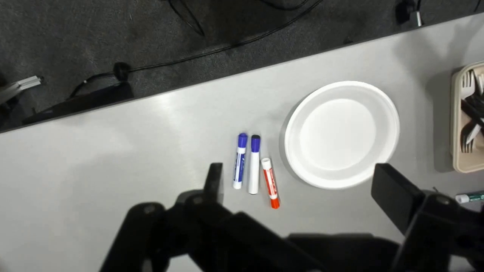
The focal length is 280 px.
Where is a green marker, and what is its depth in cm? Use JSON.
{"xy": [471, 197], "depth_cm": 61.0}
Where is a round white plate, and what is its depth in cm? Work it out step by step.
Location: (342, 135)
Endpoints: (296, 174), (385, 94)
Size in pixels = sqrt((385 - 296)**2 + (174 - 94)**2) = 120 px
Actual size ~ 22.4 cm
Depth = focal length * actual size / size in pixels = 280 * 22.4 / 120 = 52.3 cm
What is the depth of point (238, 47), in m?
1.255
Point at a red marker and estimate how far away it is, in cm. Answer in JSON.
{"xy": [270, 183], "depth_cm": 57.6}
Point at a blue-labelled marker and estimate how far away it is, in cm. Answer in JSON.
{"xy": [239, 162], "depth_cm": 56.1}
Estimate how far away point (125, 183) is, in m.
0.580
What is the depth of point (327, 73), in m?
0.519
